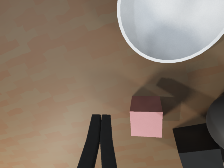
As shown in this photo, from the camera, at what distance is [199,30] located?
146 mm

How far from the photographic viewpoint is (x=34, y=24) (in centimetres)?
18.7

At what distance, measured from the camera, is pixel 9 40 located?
0.203 metres

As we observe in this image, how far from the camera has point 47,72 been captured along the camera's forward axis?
0.696ft

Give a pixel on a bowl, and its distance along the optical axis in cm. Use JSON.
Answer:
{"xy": [170, 27], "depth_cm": 15.5}

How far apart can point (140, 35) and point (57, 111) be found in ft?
0.560

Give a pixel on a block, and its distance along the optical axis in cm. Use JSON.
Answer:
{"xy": [197, 147], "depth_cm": 17.0}

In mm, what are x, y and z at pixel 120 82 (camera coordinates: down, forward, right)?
(-3, 196, 11)

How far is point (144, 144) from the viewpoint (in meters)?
0.232

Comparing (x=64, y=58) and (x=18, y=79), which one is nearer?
(x=64, y=58)

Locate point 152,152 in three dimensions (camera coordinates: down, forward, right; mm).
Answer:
(109, 236, 65)

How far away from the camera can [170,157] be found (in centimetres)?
23.3

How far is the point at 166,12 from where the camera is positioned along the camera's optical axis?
0.494 feet

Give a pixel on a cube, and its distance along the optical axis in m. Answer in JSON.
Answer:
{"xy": [146, 116], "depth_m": 0.168}

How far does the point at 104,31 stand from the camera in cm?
17.4

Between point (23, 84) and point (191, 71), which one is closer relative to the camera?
point (191, 71)

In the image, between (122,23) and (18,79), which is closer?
(122,23)

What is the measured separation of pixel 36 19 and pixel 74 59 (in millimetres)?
65

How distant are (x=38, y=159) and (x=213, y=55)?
0.346 meters

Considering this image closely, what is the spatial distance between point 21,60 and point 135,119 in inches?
6.96
